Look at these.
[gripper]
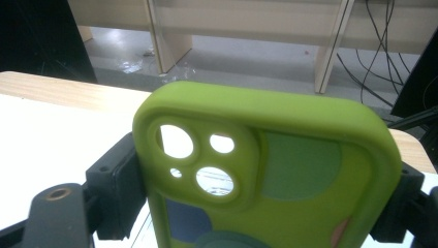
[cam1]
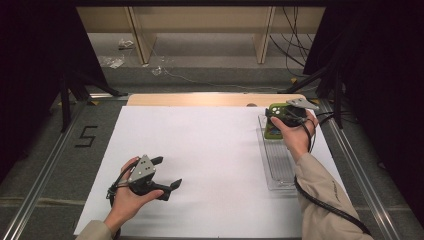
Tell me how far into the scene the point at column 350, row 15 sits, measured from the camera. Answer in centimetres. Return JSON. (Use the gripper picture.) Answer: {"value_cm": 121.0}
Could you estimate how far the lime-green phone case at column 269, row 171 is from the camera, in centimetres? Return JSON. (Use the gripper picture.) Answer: {"value_cm": 7.1}
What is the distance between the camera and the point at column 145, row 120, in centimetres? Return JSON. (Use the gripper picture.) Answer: {"value_cm": 7.2}
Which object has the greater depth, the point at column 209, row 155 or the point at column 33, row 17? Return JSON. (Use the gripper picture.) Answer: {"value": "point at column 33, row 17"}
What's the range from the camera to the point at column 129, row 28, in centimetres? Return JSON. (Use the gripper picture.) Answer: {"value_cm": 160.5}
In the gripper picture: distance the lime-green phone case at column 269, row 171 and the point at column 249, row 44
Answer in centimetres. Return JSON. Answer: {"value_cm": 223.8}
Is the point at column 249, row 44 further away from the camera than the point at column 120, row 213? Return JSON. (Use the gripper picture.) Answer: {"value": true}
